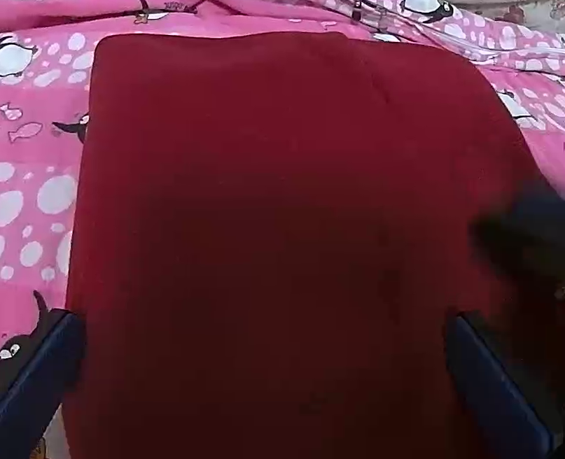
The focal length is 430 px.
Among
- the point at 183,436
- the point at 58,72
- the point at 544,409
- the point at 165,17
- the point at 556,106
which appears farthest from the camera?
the point at 556,106

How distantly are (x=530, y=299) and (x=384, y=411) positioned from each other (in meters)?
0.06

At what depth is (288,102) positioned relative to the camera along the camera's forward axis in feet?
0.51

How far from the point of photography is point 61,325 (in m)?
0.09

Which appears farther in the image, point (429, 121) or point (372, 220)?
point (429, 121)

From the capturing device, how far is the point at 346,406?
101 millimetres

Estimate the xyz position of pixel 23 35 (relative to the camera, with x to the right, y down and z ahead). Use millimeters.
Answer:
(-194, -141, 255)

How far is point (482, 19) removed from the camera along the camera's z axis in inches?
12.66

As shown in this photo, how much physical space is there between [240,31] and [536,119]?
0.23 metres

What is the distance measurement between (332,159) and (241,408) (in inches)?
3.25

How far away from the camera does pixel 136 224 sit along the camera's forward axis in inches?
4.80

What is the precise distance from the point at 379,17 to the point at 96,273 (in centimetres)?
28.8

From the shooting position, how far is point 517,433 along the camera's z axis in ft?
0.24

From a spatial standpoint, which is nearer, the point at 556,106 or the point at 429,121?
the point at 429,121

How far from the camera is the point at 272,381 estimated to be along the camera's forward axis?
0.335 ft

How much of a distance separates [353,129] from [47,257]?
0.418ft

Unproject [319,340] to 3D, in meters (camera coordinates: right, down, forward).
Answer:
(0.010, 0.029, 0.109)

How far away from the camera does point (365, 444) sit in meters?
0.10

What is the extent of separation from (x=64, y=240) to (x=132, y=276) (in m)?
0.07

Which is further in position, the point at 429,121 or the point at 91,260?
the point at 429,121

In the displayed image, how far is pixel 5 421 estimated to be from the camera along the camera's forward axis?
6.2 centimetres

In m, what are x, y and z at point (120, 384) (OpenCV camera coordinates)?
(-0.040, 0.039, 0.097)

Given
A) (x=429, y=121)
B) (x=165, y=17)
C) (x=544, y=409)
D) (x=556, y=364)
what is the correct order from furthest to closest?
(x=165, y=17)
(x=429, y=121)
(x=556, y=364)
(x=544, y=409)
